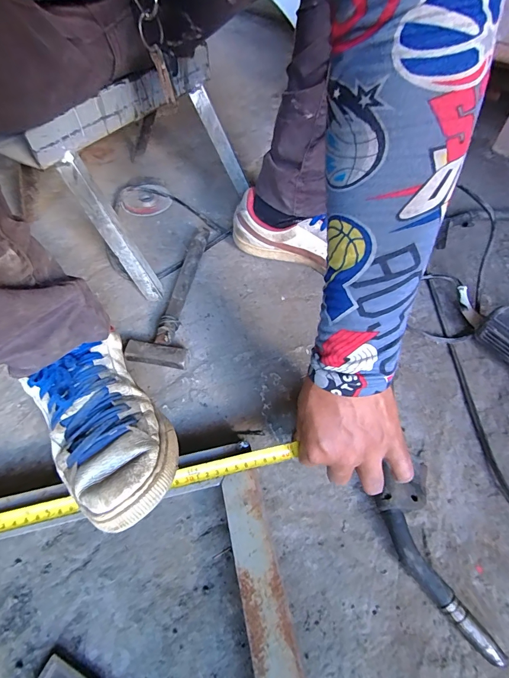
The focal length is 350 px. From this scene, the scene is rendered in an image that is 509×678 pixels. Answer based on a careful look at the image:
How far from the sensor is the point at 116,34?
0.34 m

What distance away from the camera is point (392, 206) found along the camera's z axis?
8.01 inches

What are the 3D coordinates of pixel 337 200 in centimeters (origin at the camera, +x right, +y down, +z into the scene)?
(5.2, -8.8, 22.4)

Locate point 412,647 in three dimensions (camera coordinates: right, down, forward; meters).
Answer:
(0.140, 0.272, 0.312)

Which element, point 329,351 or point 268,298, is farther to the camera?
point 268,298

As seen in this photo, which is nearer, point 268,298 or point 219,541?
point 219,541

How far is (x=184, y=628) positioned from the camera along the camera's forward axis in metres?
0.32

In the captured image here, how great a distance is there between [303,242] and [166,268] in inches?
8.64

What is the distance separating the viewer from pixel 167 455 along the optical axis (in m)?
0.30

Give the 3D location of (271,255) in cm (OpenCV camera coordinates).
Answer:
(2.8, -13.4, 57.1)

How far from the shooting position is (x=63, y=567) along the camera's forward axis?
1.130 feet

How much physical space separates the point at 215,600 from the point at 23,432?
287mm

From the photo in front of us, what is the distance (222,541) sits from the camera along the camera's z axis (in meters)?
0.36

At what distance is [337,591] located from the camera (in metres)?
0.34

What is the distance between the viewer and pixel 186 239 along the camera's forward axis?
61.7 cm

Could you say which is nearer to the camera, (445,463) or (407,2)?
(407,2)

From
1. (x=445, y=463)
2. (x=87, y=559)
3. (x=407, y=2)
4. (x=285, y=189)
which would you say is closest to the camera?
(x=407, y=2)

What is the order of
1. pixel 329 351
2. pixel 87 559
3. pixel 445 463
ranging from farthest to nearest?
pixel 445 463 → pixel 87 559 → pixel 329 351

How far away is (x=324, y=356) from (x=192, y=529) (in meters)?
0.23

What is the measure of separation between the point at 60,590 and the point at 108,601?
0.160 ft

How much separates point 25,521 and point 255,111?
97.4 cm

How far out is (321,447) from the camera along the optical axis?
0.30 metres

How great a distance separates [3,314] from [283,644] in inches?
12.97
